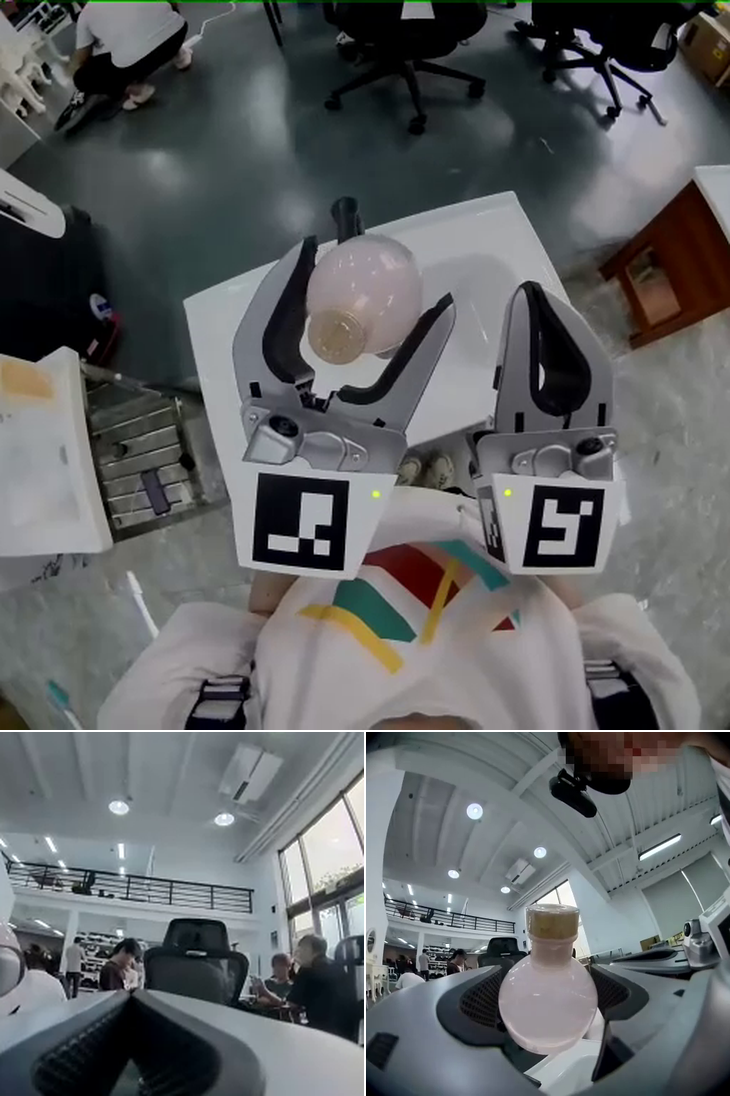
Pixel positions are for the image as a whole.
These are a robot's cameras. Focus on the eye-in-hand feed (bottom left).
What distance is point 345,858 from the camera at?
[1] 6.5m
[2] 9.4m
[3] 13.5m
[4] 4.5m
4
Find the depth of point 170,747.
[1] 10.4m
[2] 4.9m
2
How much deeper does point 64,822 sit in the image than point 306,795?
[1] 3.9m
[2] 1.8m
2
